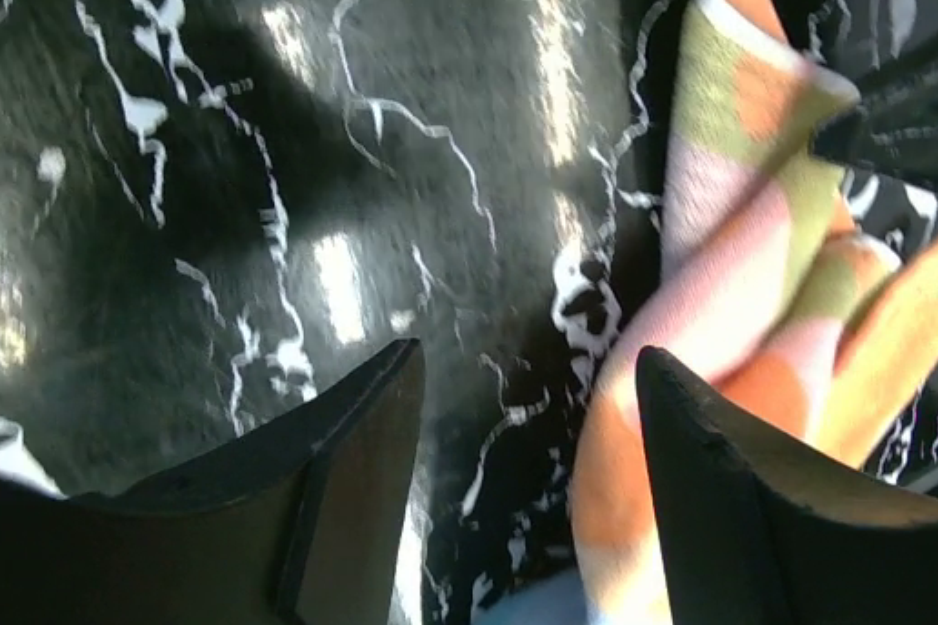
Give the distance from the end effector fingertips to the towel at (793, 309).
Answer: That's about 13.5 centimetres.
